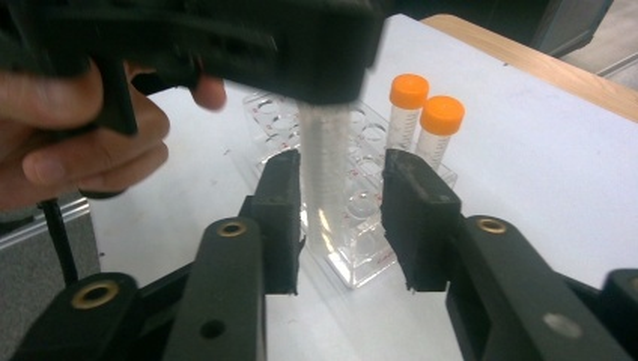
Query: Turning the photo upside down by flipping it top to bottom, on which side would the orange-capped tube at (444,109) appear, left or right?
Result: right
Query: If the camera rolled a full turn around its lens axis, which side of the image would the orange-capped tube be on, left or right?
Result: right
